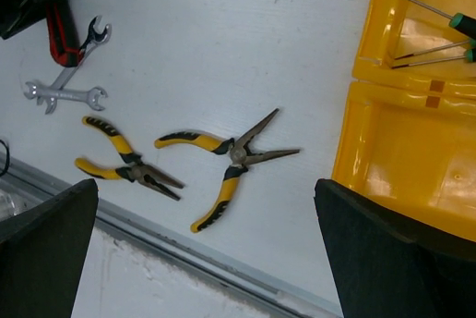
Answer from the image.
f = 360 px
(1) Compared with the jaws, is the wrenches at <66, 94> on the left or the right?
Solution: left
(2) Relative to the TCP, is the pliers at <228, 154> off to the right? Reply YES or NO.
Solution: YES
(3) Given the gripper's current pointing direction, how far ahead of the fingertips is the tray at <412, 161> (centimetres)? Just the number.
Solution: 9.1
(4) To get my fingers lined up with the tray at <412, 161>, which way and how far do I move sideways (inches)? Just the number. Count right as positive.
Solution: +6.5
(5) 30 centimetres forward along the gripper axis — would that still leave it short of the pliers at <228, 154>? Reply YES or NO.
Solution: NO
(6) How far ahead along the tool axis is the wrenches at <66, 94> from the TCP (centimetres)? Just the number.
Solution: 27.8
